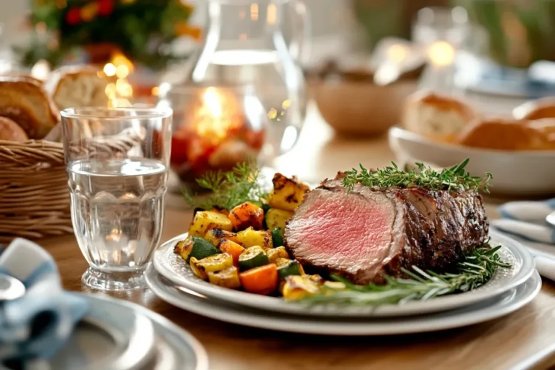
real distance the stacked white plate at (352, 316) to the surface at (12, 156):
32.7 centimeters.
the sliced roast beef distance to camera:
84.3 centimeters.
deeper object, the surface at (12, 156) vs the white ceramic platter at (343, 323):
The surface at (12, 156).
the white ceramic platter at (343, 323) / the sliced roast beef at (385, 230) distance:
9.7 centimeters.
the stacked white plate at (352, 316) depth from viewpoint:
77.6 centimeters.
the surface at (49, 191) range from camera:
99.1 centimeters.
